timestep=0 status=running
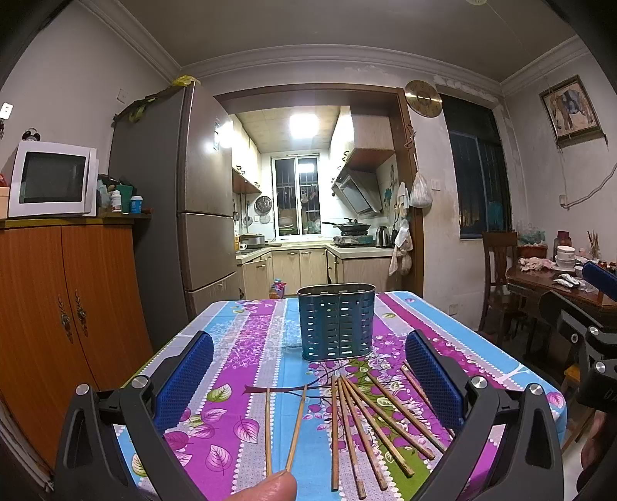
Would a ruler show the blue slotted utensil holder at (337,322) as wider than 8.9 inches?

No.

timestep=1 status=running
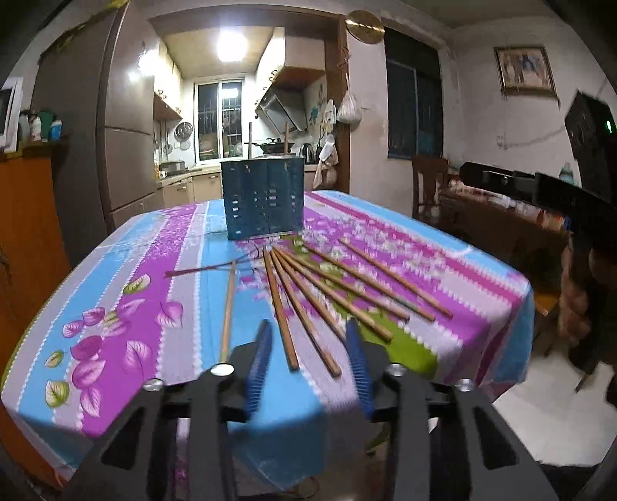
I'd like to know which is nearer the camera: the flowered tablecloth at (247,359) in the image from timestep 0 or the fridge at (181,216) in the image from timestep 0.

The flowered tablecloth.

